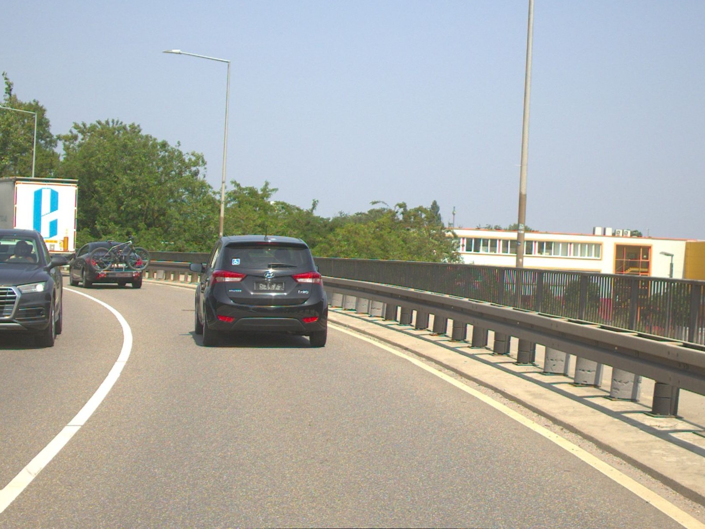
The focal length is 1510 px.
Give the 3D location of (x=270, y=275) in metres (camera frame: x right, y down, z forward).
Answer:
(-1.12, 0.15, 20.60)

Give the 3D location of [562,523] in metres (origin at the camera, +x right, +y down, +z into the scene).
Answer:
(1.16, 1.43, 8.37)

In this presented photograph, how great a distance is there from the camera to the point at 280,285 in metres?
20.6

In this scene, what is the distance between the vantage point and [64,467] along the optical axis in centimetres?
1020

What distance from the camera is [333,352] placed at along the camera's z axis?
2079 cm

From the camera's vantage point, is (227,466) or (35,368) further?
(35,368)

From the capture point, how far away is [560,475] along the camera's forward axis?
32.8ft

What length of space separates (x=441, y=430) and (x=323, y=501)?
3.62 metres

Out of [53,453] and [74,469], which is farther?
[53,453]

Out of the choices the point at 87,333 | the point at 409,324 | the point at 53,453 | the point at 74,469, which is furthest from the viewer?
the point at 409,324

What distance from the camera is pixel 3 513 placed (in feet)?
28.0

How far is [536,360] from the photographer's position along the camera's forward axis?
1759 cm

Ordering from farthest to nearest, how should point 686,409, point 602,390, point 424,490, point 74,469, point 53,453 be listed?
point 602,390, point 686,409, point 53,453, point 74,469, point 424,490

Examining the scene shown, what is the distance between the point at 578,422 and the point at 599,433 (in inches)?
29.6

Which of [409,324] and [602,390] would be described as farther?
[409,324]

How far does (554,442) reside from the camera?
11696mm

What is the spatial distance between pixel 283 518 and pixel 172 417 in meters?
4.93

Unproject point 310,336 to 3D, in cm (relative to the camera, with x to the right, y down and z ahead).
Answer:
(-58, 98, 2079)

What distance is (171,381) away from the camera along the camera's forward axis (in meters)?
16.3

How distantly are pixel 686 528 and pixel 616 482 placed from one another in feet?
5.24

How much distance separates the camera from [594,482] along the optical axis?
977 cm

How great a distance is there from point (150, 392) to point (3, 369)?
3.12 m

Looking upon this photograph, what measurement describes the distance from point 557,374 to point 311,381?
267 centimetres
